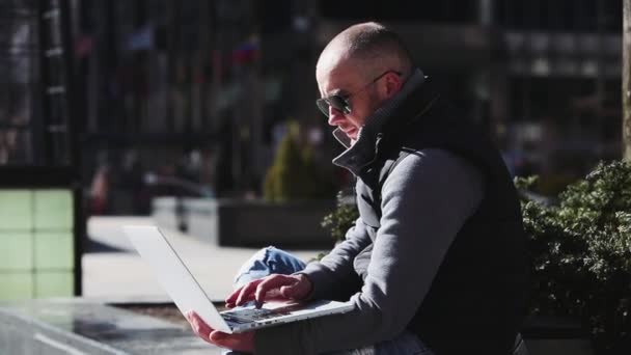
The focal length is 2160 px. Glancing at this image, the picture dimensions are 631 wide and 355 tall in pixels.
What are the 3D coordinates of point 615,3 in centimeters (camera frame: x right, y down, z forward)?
(1103, -638, 7911)

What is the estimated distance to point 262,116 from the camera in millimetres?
73884

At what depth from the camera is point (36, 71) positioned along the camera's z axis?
50.8ft

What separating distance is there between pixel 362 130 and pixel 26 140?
36.2 ft

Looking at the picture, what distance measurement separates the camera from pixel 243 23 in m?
75.8

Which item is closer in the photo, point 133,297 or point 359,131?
point 359,131

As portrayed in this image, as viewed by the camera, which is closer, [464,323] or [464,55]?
[464,323]

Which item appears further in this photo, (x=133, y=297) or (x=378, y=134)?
(x=133, y=297)

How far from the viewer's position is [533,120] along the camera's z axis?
249ft

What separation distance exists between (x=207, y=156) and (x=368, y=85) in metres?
61.8

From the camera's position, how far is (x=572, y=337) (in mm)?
6699

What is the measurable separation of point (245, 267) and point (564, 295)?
1504 mm

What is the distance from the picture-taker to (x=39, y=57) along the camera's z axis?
600 inches

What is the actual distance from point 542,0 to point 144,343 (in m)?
69.7

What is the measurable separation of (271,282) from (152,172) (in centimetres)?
6044

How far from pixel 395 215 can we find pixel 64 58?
33.5ft

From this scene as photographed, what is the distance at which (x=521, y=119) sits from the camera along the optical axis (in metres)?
75.7

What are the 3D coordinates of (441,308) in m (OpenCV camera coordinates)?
(0.28, 0.29, 4.79)

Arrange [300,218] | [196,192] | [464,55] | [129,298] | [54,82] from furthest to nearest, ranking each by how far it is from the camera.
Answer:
[464,55] > [196,192] > [300,218] > [54,82] > [129,298]

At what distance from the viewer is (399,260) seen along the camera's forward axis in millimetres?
4524

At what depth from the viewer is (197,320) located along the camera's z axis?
470cm

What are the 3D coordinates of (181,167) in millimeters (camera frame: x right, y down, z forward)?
(-4131, -303, 66249)

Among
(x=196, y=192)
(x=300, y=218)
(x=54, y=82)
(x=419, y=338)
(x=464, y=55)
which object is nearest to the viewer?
(x=419, y=338)
